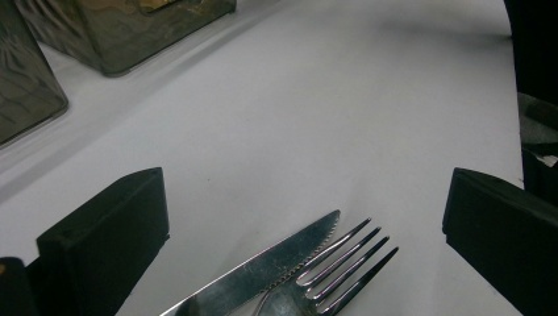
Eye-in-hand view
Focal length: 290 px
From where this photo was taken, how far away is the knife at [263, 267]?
Estimated at 125 mm.
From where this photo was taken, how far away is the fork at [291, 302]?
Estimated at 119 mm.
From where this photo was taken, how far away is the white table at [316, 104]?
Estimated at 205 mm.
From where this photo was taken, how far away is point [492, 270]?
Estimated at 69 mm.
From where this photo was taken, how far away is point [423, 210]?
Estimated at 159 mm.
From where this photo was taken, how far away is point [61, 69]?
Estimated at 194 mm.
